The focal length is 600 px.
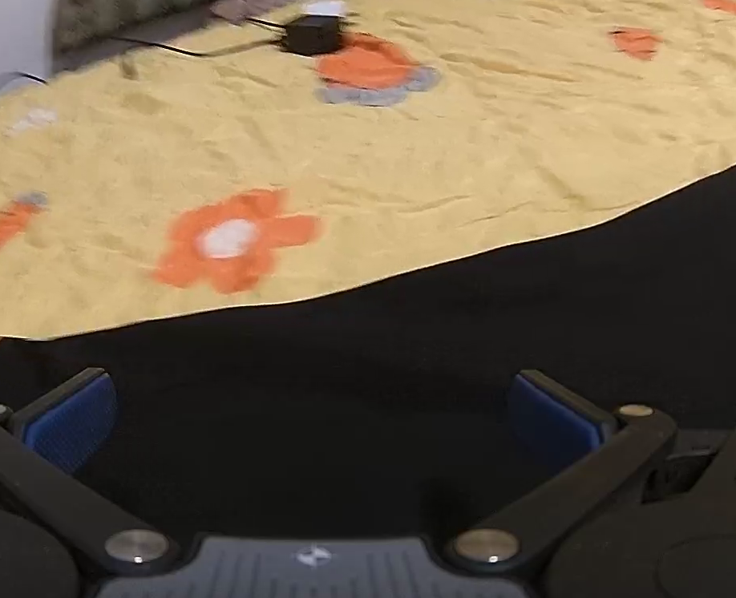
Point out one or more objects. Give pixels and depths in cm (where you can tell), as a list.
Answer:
- cable [208, 53]
- yellow flowered bedspread [250, 123]: 44.9 cm

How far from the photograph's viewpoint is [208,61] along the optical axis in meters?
0.597

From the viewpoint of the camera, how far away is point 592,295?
0.860 feet

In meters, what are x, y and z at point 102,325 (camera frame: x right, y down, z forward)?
(-0.136, 0.016, 0.286)

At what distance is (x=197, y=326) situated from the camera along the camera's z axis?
0.272 m

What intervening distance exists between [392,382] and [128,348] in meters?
0.124

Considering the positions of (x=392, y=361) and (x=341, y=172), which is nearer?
(x=392, y=361)

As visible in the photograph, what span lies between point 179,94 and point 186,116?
6.2cm

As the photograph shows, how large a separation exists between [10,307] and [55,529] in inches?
11.61

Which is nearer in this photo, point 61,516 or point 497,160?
point 61,516

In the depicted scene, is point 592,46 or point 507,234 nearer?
point 507,234

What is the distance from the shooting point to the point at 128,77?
0.599 m

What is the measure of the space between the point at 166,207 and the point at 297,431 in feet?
0.681

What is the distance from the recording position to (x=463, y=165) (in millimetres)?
365

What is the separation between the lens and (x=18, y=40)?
90.2 cm

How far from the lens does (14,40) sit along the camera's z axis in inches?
35.38

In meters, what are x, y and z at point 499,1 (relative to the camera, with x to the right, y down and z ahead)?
(0.165, -0.350, 0.639)

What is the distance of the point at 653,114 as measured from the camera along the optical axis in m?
0.387
